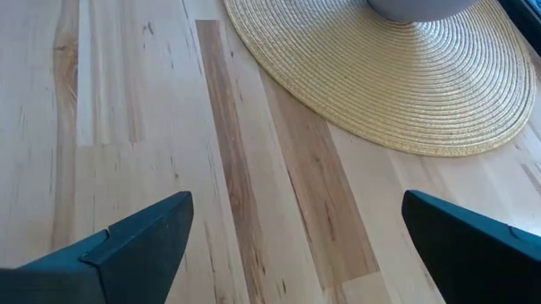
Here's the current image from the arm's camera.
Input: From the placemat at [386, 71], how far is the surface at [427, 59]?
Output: Approx. 0.060 metres.
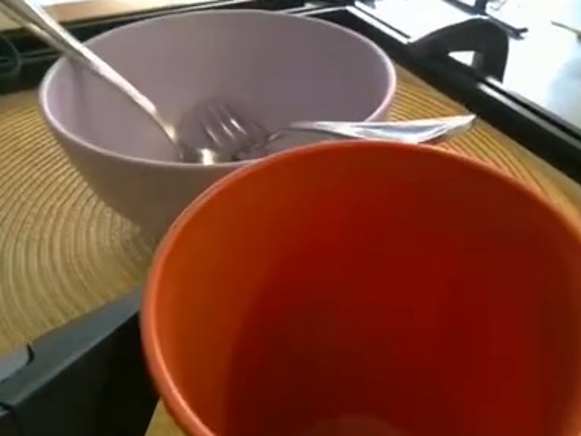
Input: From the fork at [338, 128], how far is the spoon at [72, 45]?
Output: Approx. 0.132 metres.
